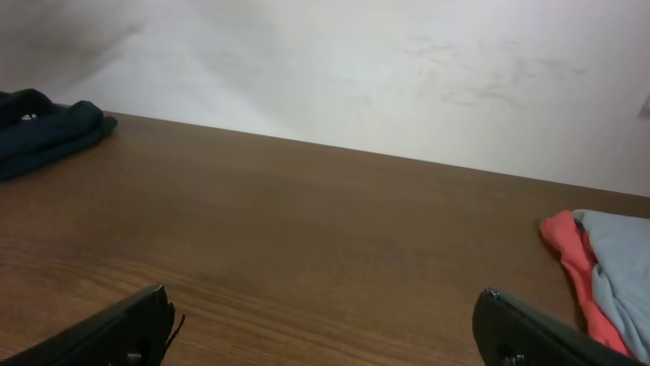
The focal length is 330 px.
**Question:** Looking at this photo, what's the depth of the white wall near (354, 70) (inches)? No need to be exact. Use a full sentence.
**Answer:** The white wall near (354, 70) is at a depth of 22 inches.

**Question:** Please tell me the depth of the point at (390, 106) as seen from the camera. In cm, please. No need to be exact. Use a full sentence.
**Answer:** The camera is separated from the point at (390, 106) by 58 centimetres.

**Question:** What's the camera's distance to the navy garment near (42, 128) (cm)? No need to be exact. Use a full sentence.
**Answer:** From the viewpoint of this photo, the navy garment near (42, 128) is 52 centimetres away.

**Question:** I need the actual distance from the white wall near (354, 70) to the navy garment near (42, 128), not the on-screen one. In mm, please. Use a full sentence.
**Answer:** The estimated distance from the navy garment near (42, 128) to the white wall near (354, 70) is 516 millimetres.

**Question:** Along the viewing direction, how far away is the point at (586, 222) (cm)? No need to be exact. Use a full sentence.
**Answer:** The point at (586, 222) lies at roughly 39 centimetres from the camera.

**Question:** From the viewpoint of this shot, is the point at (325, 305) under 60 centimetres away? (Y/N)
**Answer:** Y.

